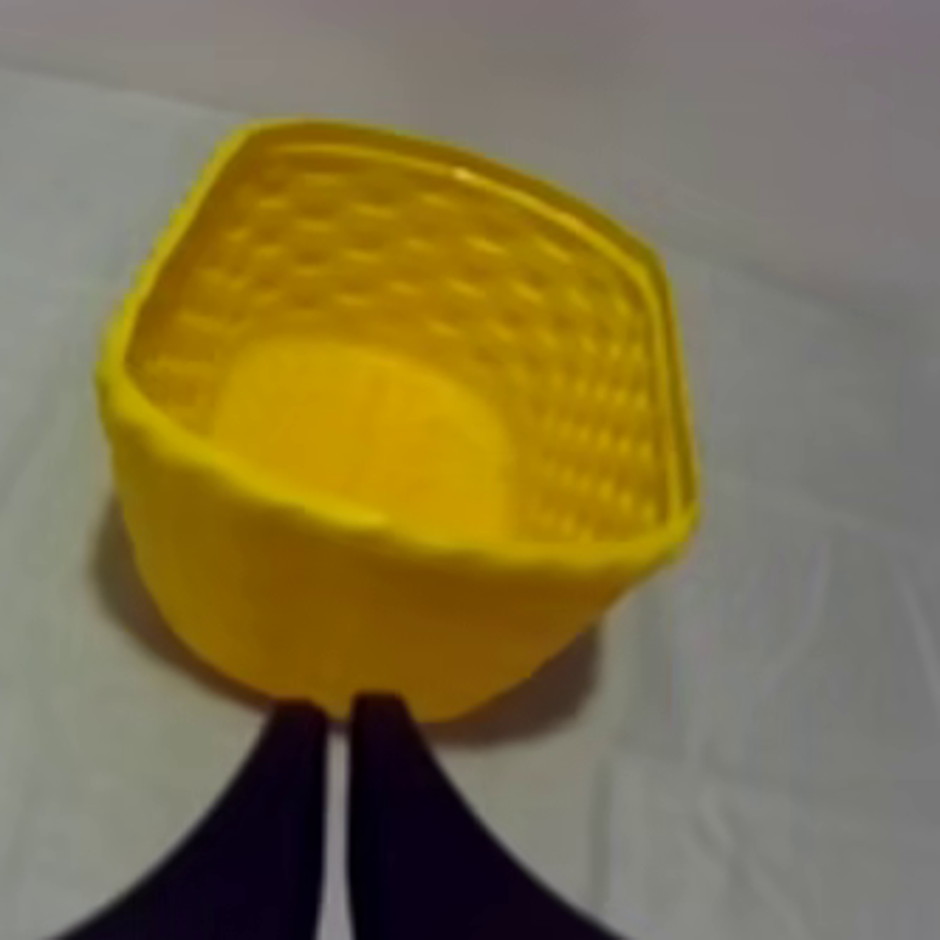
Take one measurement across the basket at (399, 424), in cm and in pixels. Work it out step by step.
Actual span ≈ 17.4 cm
Edge pixels: (105, 358), (697, 506)
Span in pixels = √((697 − 105)² + (506 − 358)²) = 610 px
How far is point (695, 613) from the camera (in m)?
0.43
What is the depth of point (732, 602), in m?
0.44
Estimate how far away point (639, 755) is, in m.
0.38
